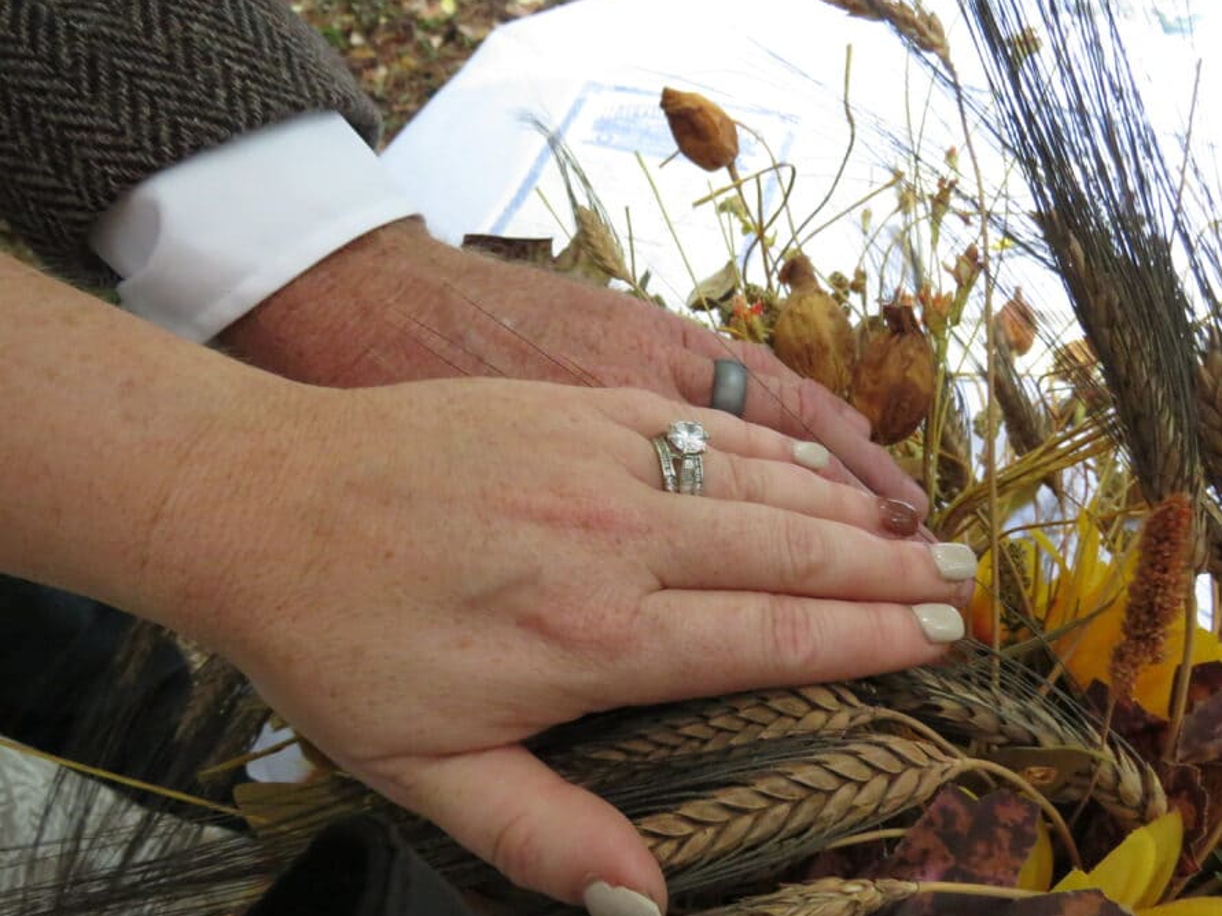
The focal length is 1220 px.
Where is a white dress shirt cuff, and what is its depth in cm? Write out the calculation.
Position in the image: (243, 220)
Opposite edges: (117, 287), (378, 158)
Size in the image = sqrt((378 - 117)^2 + (287 - 158)^2) = 291 px
Actual size ≈ 8.4 cm
Distance from the camera = focal length * actual size / size in the image = 1220 * 8.4 / 291 = 35.2 cm
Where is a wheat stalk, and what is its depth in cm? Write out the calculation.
Position in the image: (799, 801)
Opposite edges: (647, 843), (950, 758)
Size in the image = sqrt((950 - 647)^2 + (843 - 758)^2) = 315 px
Actual size ≈ 5.6 cm
Distance from the camera = focal length * actual size / size in the image = 1220 * 5.6 / 315 = 21.7 cm
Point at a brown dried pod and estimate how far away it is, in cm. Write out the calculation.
Position in the image: (895, 378)
Opposite edges: (886, 445), (902, 305)
Size in the image = sqrt((902 - 886)^2 + (445 - 305)^2) = 141 px
Actual size ≈ 3.1 cm
Distance from the camera = focal length * actual size / size in the image = 1220 * 3.1 / 141 = 26.8 cm
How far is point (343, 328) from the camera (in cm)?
35.1
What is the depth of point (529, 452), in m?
0.258
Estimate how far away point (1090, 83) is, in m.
0.248
